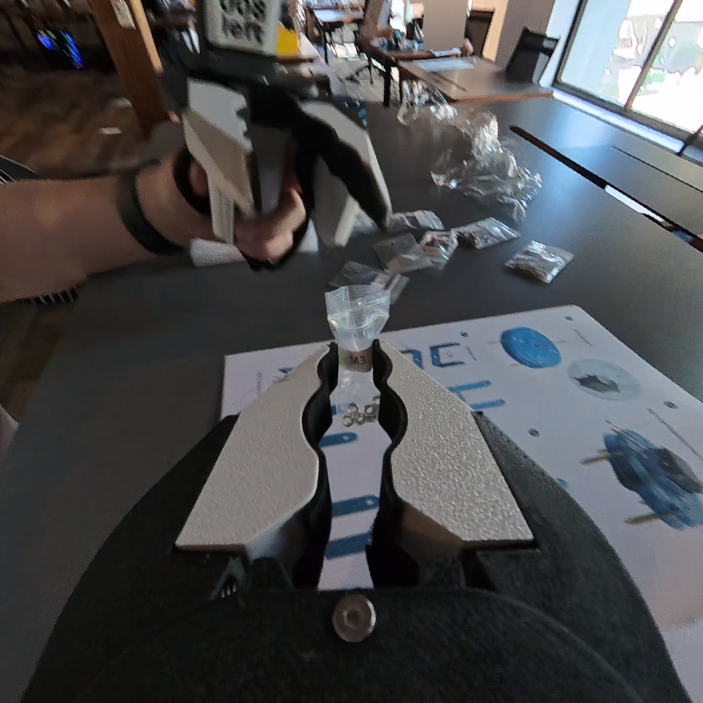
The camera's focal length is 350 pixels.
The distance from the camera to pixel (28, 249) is 11.3 inches.
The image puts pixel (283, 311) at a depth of 11.7 inches.
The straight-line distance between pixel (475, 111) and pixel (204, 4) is 22.7 inches.
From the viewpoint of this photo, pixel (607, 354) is 9.8 inches away.
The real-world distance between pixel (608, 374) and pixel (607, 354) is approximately 0.9 inches.
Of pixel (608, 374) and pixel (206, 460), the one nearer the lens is pixel (206, 460).
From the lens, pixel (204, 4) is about 8.0 inches away.
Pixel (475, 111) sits 25.1 inches from the camera.
